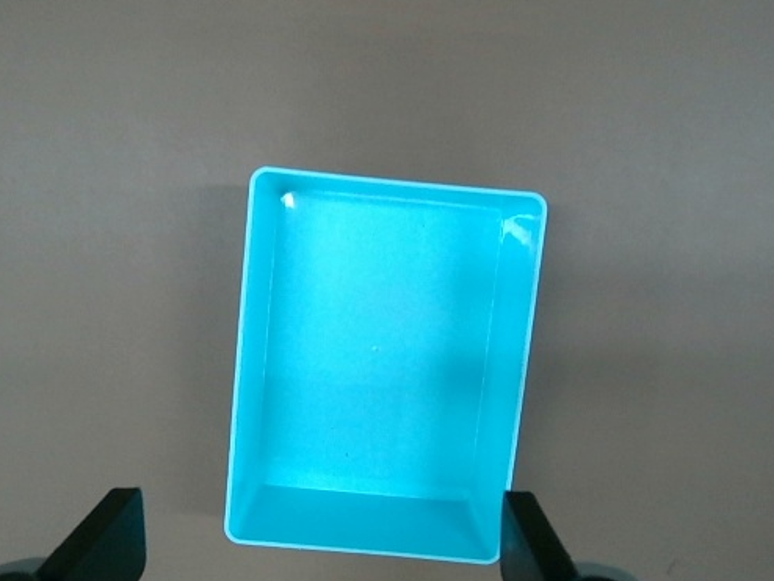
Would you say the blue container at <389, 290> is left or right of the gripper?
right

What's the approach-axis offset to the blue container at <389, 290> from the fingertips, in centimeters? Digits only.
44.2

